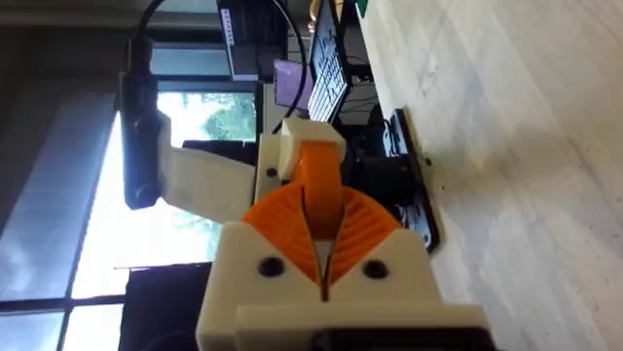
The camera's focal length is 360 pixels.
Query: distance from camera to the spot at pixel <131, 19>? [metres]
Result: 2.99
Query: Estimate the distance between the camera and the spot at pixel <5, 43>. [metres]
Result: 2.84
Query: How far does the camera sit from the spot at pixel <324, 198>? [metres]
Result: 0.16
Query: Figure out whether the spot at pixel <18, 113> or the spot at pixel <209, 96> is nearer the camera.
Result: spot at pixel <18, 113>
Query: What depth does the camera see the spot at pixel <68, 44> at? [metres]
Result: 2.96
Query: need distance the spot at pixel <209, 96> to the spot at pixel <131, 19>
[metres]
Result: 0.87
Query: distance camera the spot at pixel <11, 69>
[metres]
Result: 2.74
